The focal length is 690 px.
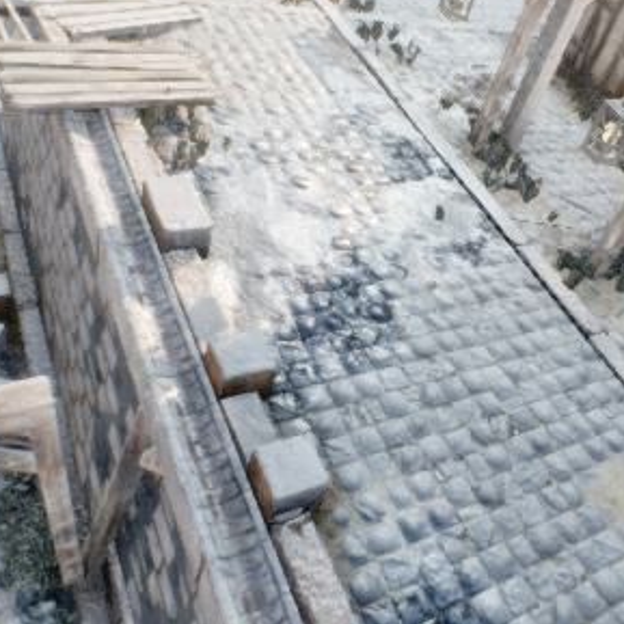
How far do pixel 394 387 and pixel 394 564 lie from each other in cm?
155

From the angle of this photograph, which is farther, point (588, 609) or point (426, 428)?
point (426, 428)

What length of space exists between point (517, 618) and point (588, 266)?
427 cm

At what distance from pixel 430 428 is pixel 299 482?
1.47m

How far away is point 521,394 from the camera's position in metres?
6.29

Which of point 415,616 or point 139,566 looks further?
point 139,566

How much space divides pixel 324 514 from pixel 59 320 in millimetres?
4925

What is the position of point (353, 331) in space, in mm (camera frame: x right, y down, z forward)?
(417, 161, 6423)

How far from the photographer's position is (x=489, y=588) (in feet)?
16.3

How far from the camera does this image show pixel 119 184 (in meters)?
7.09

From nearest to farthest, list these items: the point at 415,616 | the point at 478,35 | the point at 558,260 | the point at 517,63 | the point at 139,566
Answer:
the point at 415,616
the point at 139,566
the point at 558,260
the point at 517,63
the point at 478,35

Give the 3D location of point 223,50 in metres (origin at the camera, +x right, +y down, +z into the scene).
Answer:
(-1.14, -3.56, 9.49)

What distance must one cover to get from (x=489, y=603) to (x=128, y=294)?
12.1 ft

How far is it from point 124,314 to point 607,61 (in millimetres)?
9465

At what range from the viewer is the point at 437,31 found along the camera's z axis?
11.9 metres

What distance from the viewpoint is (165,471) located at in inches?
216

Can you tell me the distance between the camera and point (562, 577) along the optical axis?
5117 millimetres

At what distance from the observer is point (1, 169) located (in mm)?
11345

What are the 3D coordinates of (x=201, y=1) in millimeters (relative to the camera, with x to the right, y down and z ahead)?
(-1560, -4619, 10355)

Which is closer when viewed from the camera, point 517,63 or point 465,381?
point 465,381

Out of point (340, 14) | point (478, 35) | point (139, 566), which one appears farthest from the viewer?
point (478, 35)

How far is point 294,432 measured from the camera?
18.3 feet

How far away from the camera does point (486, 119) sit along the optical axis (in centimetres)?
896
